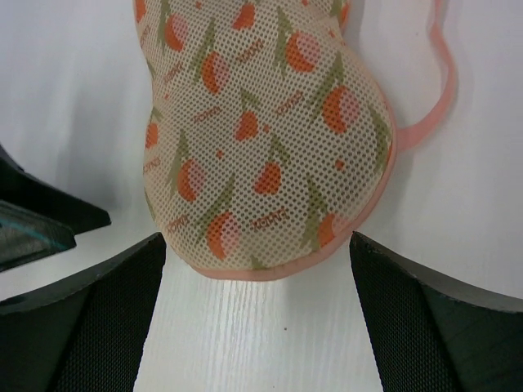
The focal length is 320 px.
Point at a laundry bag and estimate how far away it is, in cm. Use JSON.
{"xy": [261, 147], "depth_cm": 20.5}
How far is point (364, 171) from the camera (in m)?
0.185
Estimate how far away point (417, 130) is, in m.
0.224
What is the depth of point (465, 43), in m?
0.226
